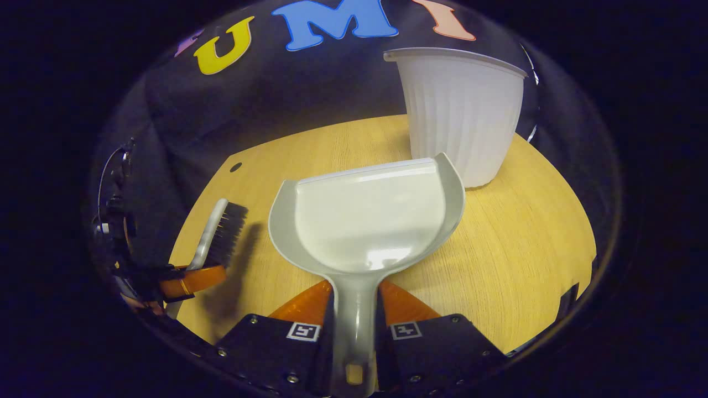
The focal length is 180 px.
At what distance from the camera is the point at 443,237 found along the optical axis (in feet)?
0.405

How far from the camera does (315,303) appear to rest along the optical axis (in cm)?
9.4

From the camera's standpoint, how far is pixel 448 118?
14.7 centimetres

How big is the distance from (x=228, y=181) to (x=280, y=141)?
0.691ft

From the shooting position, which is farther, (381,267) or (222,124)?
(222,124)

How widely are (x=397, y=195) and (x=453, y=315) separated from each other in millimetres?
132

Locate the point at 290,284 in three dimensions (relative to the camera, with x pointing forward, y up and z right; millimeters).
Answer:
(183, -111, -78)

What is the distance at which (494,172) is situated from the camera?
0.623 feet

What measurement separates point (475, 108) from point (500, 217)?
16.0 centimetres

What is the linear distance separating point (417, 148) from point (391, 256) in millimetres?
172

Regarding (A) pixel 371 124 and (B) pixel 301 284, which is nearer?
(B) pixel 301 284

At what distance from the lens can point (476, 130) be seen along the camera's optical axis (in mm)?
141

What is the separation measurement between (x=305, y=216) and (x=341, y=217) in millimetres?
43

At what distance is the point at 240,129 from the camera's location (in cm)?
46.0

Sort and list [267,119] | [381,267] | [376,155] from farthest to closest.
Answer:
[267,119], [376,155], [381,267]

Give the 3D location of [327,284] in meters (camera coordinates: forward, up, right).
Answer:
(0.122, -0.071, -0.021)

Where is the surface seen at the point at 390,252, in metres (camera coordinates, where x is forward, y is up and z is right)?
(0.149, -0.049, 0.031)

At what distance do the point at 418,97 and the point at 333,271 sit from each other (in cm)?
22.0

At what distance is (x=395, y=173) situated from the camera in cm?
18.0

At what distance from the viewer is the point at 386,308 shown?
0.289ft

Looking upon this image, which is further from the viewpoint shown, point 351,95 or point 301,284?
point 351,95

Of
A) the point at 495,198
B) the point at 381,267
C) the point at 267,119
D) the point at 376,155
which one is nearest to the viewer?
the point at 381,267

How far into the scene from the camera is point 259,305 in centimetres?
16.4
